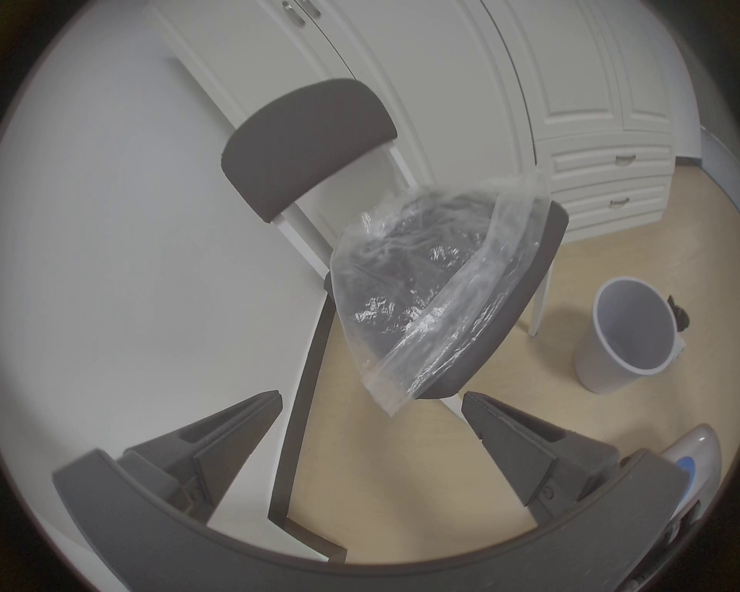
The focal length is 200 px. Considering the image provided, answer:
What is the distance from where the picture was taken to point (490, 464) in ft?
1.22

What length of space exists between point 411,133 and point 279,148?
0.36m

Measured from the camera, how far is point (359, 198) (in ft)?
2.08

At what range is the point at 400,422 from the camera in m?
0.57

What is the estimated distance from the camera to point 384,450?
53.1 cm

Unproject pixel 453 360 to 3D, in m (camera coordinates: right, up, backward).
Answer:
(0.083, -0.063, -0.186)

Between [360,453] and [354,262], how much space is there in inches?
24.66

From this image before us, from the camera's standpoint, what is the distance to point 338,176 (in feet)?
1.91

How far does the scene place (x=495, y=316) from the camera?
19.6 cm

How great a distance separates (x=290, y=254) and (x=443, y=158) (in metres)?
0.73

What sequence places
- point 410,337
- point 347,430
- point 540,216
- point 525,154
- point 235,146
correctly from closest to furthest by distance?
point 410,337
point 540,216
point 235,146
point 525,154
point 347,430

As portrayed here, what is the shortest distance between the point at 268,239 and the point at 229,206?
0.21m

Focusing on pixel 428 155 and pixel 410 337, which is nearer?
pixel 410 337

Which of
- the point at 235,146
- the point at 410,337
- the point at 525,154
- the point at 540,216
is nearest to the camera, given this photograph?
the point at 410,337

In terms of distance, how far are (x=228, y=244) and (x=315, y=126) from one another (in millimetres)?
523

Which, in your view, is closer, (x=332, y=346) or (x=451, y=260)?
(x=451, y=260)

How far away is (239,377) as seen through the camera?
0.56 metres

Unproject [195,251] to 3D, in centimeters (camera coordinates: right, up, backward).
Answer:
(-56.0, 14.7, -50.8)

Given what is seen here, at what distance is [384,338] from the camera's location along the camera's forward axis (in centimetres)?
19.7

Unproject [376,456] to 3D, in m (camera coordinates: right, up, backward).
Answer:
(0.020, -0.503, -0.528)

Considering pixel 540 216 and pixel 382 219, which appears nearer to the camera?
pixel 540 216

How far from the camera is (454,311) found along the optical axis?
185 mm

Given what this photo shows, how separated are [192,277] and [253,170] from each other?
0.42 m
